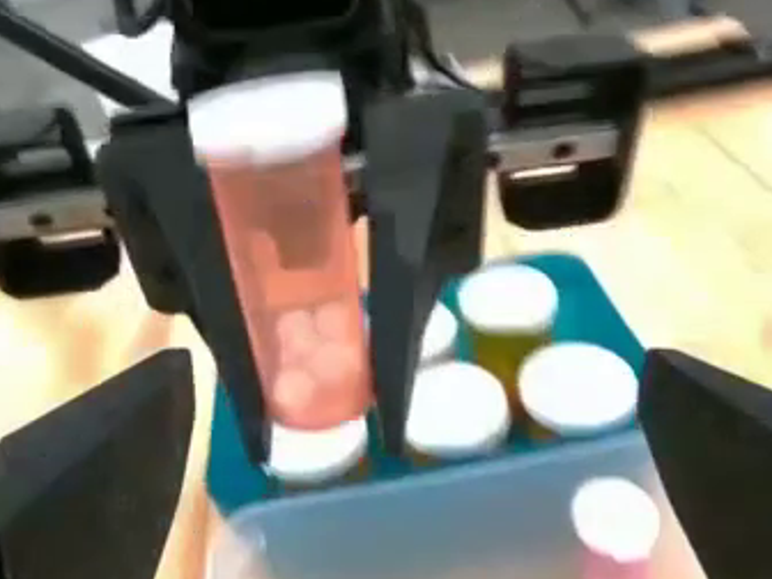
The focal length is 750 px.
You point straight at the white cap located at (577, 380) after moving 82 millimeters right and 97 millimeters down.
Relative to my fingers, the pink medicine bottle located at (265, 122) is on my left.
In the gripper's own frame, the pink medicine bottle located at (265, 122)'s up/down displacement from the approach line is 33 millimeters up.
